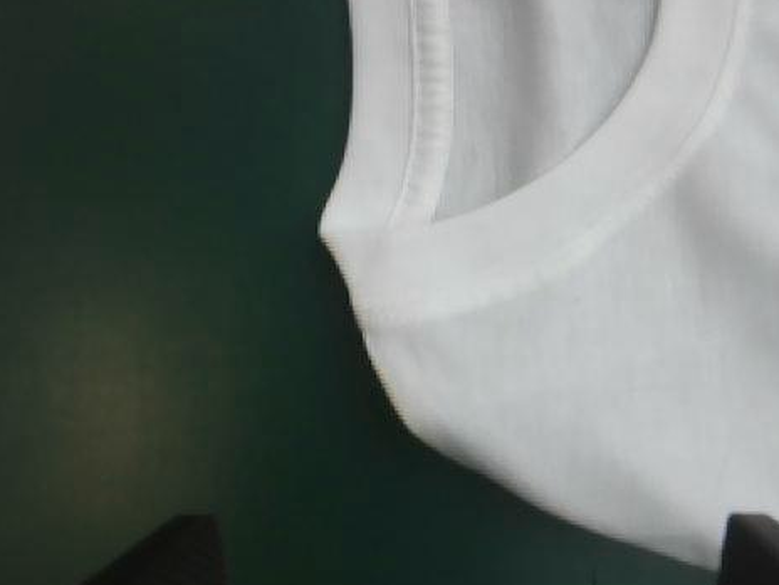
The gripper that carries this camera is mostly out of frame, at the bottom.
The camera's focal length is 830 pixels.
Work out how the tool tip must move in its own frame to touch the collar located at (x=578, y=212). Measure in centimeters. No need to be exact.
3 to the right, then 3 up, then 12 forward
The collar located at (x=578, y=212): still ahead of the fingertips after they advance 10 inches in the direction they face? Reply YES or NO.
NO
